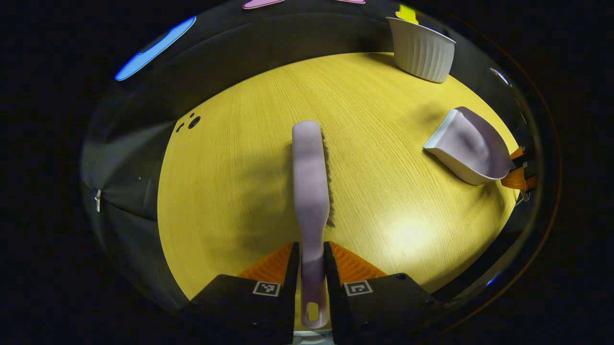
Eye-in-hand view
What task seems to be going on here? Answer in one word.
Sweeping
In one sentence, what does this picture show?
A fisheye view of a gripper holding a pale brush above a yellow wooden table, with a dustpan-like scoop and a white ribbed container nearby.
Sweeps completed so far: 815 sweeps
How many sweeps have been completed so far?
815 sweeps
What depth would a depth sensor at the camera report for the yellow wooden table at column 230, row 157 in meters?
0.239 meters
What is the distance between the camera and point column 429, row 236 in meters?
0.144 meters
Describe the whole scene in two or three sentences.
A gripper with orange and black fingers holds a pale pinkish brush by its handle over a yellow wood-grain table. To the right, a dustpan-like scoop of a similar colour is held by another orange-fingered gripper, and a white ribbed container stands near the far edge. The surroundings are dark, and the view is curved by a fisheye lens.
Can you tell how far point column 372, row 246 is from the camera in meters?
0.158 meters
